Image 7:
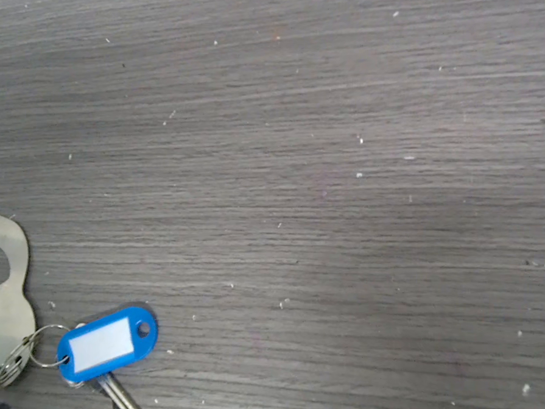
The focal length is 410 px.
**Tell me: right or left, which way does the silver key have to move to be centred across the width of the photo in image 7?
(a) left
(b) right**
b

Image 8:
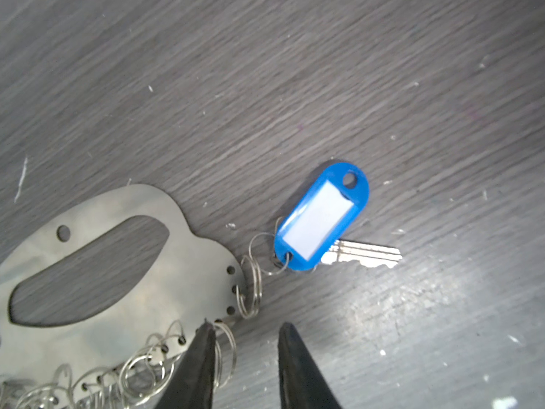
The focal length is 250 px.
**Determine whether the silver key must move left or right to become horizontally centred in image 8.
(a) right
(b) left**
b

